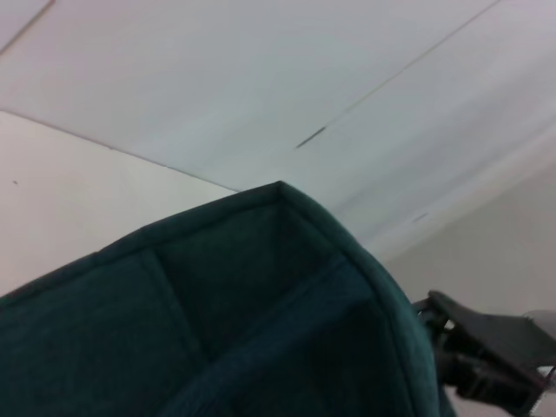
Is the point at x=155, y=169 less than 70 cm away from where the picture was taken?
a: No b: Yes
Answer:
b
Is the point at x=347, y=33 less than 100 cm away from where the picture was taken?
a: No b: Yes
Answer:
b
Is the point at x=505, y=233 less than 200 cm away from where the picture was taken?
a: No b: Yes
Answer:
b
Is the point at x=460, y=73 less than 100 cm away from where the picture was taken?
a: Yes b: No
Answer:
a
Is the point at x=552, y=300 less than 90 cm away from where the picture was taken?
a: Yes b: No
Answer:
b
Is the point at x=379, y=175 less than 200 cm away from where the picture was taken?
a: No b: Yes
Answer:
b
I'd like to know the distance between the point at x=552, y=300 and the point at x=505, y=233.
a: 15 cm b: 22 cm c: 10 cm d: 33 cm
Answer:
b
